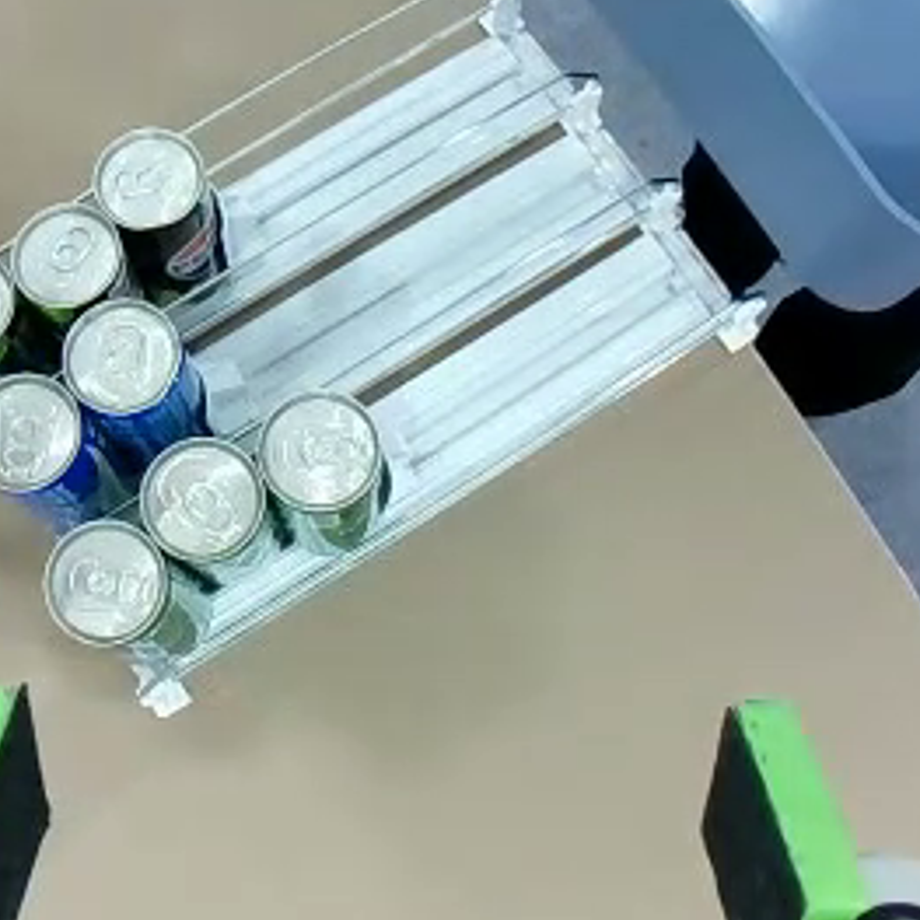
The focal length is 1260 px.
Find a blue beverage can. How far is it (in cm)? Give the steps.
Position in the image: (131, 376)
Edge pixels: (89, 407), (185, 350)
Apparent size = sqrt((185 - 89)^2 + (407 - 350)^2) = 112 px
Physical size ≈ 4.8 cm
Distance from the camera = focal length * physical size / apparent size = 1260 * 4.8 / 112 = 54.0 cm
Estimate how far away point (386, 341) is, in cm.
67.4
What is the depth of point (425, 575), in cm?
64.5
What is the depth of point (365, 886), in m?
0.60
